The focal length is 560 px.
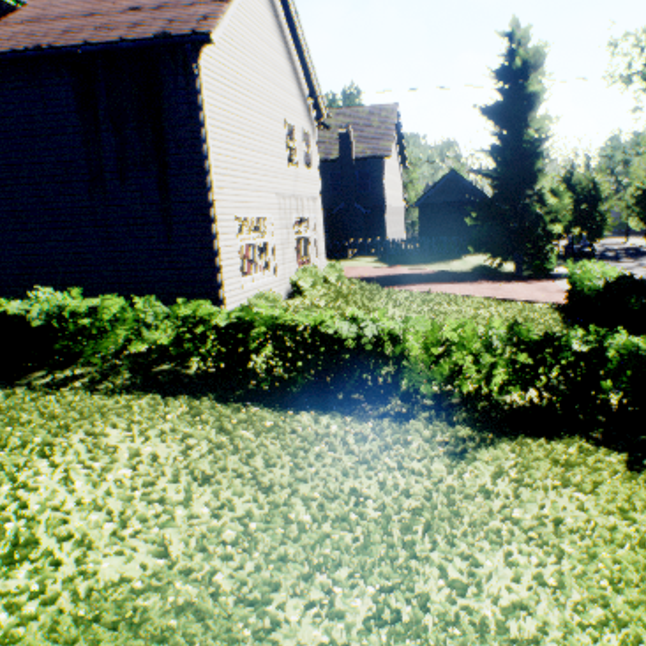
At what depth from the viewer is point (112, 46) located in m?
14.3

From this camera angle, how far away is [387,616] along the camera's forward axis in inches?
192

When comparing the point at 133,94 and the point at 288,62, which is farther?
the point at 288,62

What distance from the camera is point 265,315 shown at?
1073 cm

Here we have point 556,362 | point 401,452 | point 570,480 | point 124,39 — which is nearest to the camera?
point 570,480

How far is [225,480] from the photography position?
7.30 metres

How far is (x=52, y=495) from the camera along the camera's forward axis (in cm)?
693

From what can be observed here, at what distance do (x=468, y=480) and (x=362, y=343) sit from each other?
344 centimetres

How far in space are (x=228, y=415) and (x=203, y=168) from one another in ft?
24.5

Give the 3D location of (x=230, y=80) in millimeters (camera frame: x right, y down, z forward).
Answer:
(-2374, -6547, 15881)

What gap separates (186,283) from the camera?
50.6 feet

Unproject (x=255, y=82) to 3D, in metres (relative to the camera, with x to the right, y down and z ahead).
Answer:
(-1.91, -7.23, 17.57)

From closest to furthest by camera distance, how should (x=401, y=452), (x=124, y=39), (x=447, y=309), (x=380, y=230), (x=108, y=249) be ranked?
(x=401, y=452) < (x=124, y=39) < (x=108, y=249) < (x=447, y=309) < (x=380, y=230)

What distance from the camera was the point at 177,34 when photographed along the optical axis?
14.0m

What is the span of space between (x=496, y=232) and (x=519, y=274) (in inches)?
140

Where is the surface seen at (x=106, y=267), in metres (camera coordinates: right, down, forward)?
(-5.58, -1.47, 15.94)

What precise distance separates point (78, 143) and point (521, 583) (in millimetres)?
14799

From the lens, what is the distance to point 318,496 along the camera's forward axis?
6845 mm

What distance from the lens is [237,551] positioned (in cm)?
579

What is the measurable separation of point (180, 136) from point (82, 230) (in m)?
3.74

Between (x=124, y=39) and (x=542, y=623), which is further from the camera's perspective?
(x=124, y=39)

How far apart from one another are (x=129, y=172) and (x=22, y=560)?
11440 mm

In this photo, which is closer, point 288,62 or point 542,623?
point 542,623
